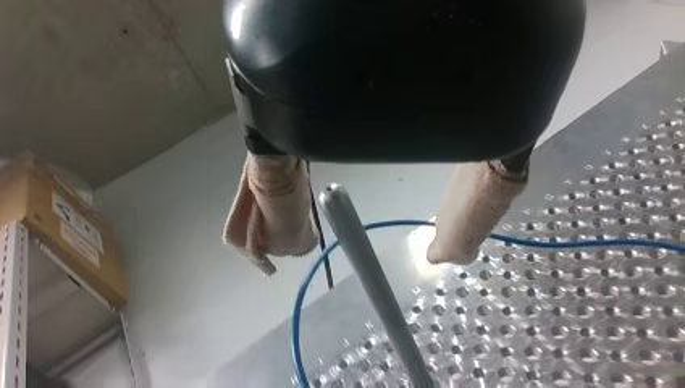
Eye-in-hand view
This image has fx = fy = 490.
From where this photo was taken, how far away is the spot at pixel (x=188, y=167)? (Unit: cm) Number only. 213.7
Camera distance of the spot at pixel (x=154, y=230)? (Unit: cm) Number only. 183.7
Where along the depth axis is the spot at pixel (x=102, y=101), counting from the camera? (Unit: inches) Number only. 83.1
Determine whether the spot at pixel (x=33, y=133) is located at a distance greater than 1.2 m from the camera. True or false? True
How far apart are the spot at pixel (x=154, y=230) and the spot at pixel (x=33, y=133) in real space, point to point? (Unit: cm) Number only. 70.6
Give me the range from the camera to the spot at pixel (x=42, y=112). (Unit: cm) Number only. 200.3
